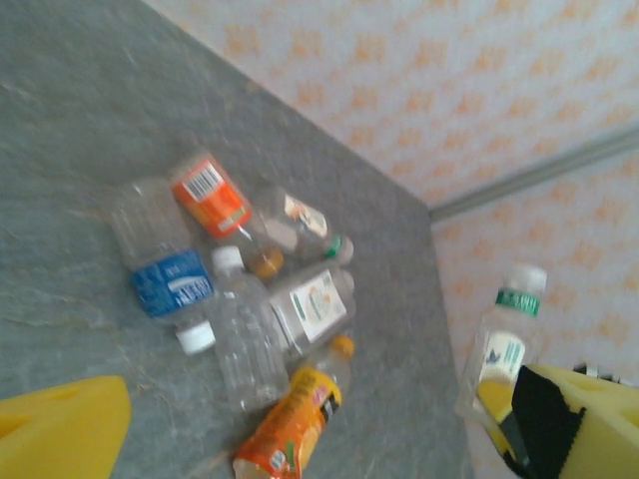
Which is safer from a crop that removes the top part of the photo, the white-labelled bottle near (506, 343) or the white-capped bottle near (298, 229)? the white-labelled bottle
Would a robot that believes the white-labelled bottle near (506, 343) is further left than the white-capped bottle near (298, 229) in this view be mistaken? yes
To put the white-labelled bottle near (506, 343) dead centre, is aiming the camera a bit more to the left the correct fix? no
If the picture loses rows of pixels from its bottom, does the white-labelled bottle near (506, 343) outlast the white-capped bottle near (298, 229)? no
